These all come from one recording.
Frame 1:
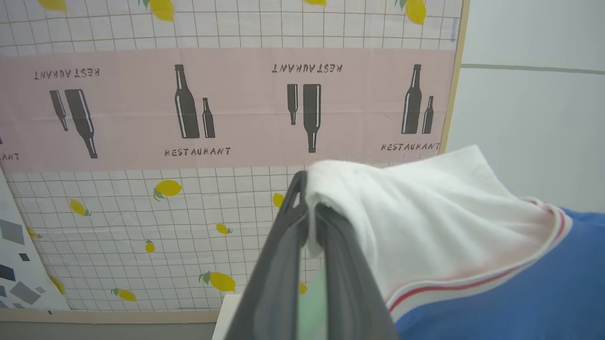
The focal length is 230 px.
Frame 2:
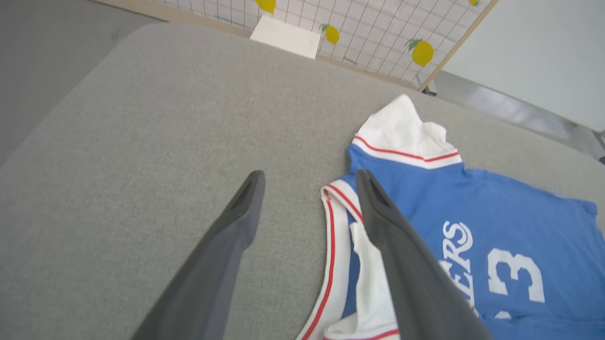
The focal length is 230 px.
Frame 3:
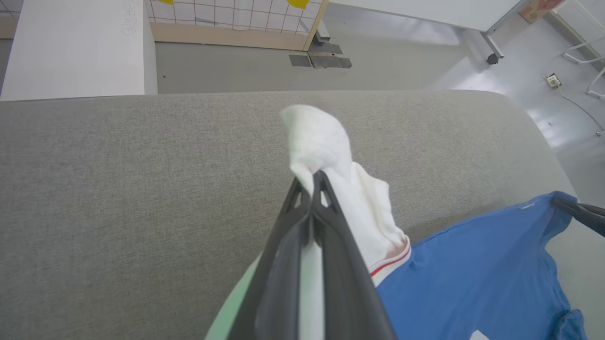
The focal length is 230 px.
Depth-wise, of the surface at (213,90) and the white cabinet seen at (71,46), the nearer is the white cabinet seen at (71,46).
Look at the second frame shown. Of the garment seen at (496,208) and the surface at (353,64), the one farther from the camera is the surface at (353,64).
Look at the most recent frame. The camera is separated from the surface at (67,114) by 188 millimeters.
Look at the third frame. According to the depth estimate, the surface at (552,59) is 1722 millimeters from the camera.
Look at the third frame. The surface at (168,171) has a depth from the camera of 189 millimeters.
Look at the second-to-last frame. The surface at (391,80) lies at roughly 941 millimeters from the camera.
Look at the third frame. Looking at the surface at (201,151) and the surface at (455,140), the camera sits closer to the surface at (201,151).
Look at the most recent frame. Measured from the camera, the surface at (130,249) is 158 millimeters away.
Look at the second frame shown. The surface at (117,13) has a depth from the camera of 872 millimeters.
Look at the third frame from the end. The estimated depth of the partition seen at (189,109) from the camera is 575 millimeters.
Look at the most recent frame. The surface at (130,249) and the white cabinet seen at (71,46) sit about 499 millimeters from each other.
